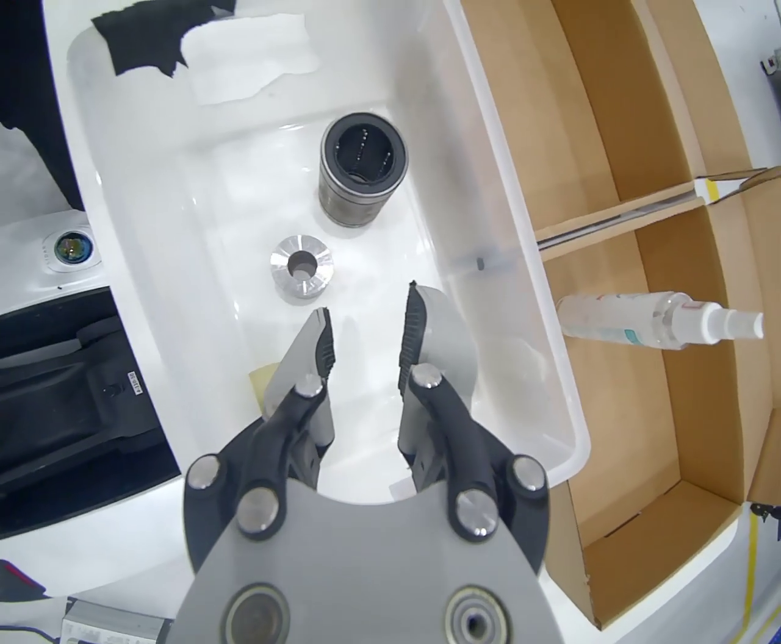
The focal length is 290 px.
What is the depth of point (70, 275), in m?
0.385
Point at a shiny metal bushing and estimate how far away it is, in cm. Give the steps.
Location: (302, 262)
Edges: (302, 235), (302, 298)
Apparent span = 298 - 235 = 63 px
Real span ~ 4.0 cm
Depth = focal length * real span / apparent span = 290 * 4.0 / 63 = 18.4 cm
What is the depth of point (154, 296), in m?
0.133
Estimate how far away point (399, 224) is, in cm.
24.5
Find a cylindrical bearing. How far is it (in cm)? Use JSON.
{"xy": [364, 160], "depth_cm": 19.5}
